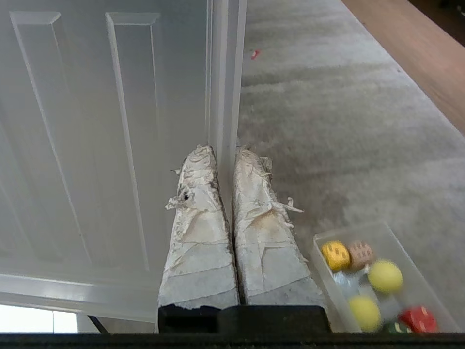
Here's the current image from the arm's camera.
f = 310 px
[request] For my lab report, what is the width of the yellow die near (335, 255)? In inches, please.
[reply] roughly 2.1 inches
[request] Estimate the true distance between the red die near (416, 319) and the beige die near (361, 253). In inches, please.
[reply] I'd say 5.8 inches.
